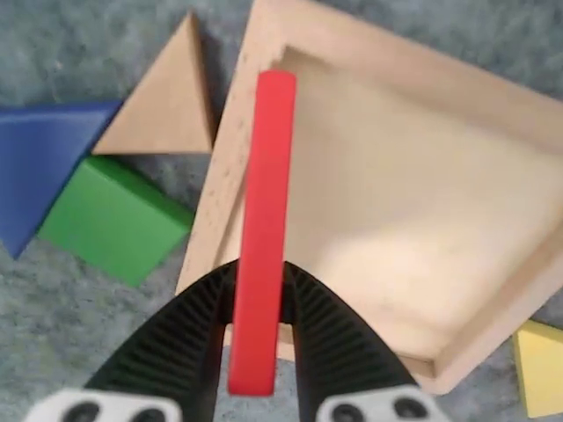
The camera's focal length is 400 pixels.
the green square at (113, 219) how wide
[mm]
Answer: 34 mm
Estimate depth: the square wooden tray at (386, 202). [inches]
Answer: 4.8 in
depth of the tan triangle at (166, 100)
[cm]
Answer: 10.0 cm
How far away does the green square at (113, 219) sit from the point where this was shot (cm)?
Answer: 11.8 cm
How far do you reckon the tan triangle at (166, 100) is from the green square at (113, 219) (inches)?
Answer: 1.6 in
